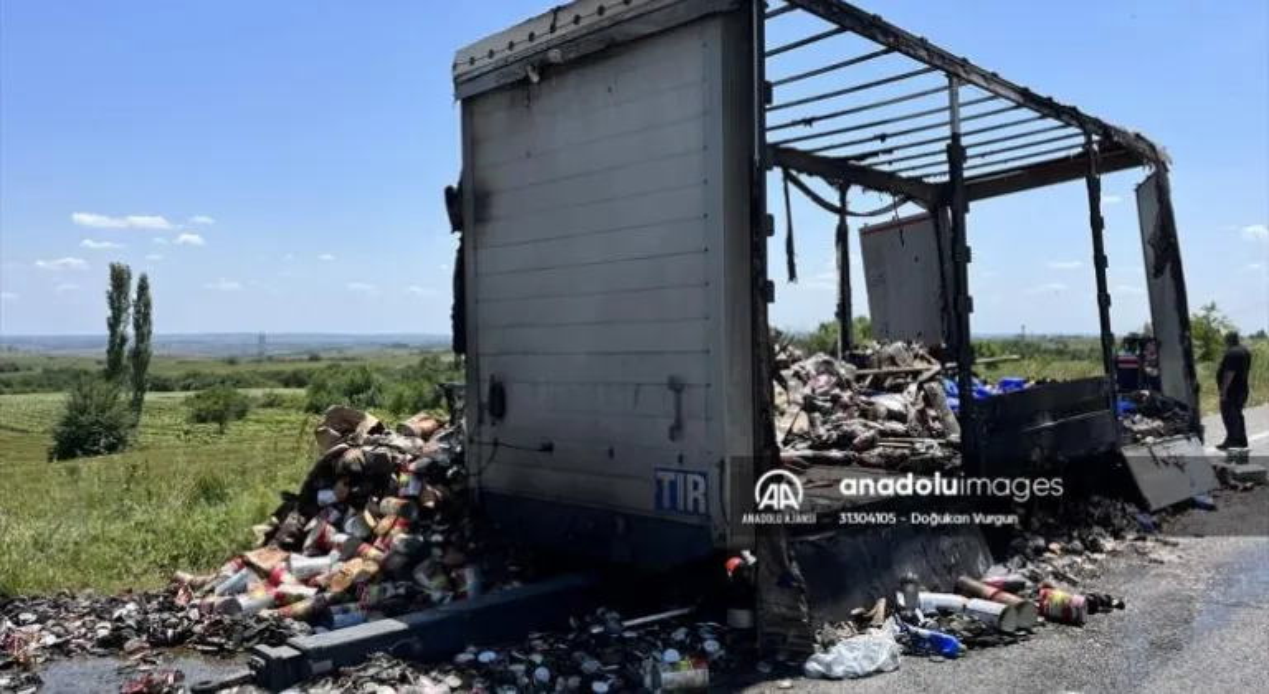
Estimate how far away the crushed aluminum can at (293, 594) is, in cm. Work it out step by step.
Endpoints: (275, 596), (318, 590)
Physical size ~ 26.5 cm
Apparent size = sqrt((318 - 275)**2 + (596 - 590)**2) = 43 px
Focal length ~ 870 px
Depth = focal length * physical size / apparent size = 870 * 26.5 / 43 = 536.2 cm
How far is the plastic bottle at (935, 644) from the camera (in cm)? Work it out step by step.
Endpoints: (908, 636), (963, 648)
Physical size ~ 30.3 cm
Apparent size = sqrt((963 - 908)**2 + (648 - 636)**2) = 56 px
Depth = focal length * physical size / apparent size = 870 * 30.3 / 56 = 470.7 cm
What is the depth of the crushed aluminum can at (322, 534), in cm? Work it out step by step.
Endpoints: (305, 538), (348, 538)
Physical size ~ 30.5 cm
Apparent size = 348 - 305 = 43 px
Depth = focal length * physical size / apparent size = 870 * 30.5 / 43 = 617.1 cm
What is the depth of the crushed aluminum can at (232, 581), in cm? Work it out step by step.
Endpoints: (214, 595), (251, 574)
Physical size ~ 27.1 cm
Apparent size = sqrt((251 - 214)**2 + (595 - 574)**2) = 43 px
Depth = focal length * physical size / apparent size = 870 * 27.1 / 43 = 548.3 cm
